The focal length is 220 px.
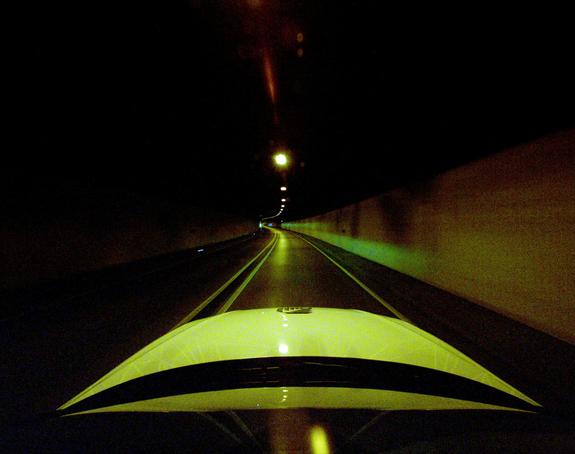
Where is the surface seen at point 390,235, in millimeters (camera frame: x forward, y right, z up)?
(7295, 3352, -337)

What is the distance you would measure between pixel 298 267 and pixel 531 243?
6027mm

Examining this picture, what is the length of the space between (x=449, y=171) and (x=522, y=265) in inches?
90.1

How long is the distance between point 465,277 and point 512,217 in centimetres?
141

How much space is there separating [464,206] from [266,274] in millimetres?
5359

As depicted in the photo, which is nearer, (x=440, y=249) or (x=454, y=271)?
(x=454, y=271)

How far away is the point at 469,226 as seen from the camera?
13.4ft

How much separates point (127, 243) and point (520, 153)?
11.0 m

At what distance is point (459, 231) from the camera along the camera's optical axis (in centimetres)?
433

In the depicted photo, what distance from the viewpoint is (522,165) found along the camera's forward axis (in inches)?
124

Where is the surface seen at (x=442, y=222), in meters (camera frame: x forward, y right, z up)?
(4.86, 3.40, 0.06)

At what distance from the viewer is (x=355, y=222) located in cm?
1125

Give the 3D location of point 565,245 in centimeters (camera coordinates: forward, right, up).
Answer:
(264, 337, -24)

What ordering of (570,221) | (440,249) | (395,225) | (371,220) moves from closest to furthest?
(570,221) → (440,249) → (395,225) → (371,220)

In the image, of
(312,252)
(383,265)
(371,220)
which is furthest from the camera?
(312,252)

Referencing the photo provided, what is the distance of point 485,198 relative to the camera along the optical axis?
12.3 feet

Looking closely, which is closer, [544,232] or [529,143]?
[544,232]

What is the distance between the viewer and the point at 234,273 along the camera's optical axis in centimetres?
713

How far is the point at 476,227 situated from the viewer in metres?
3.93

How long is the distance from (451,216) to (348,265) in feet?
14.0

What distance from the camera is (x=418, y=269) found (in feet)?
18.7

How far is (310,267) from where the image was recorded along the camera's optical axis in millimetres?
8106

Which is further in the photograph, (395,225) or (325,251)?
(325,251)
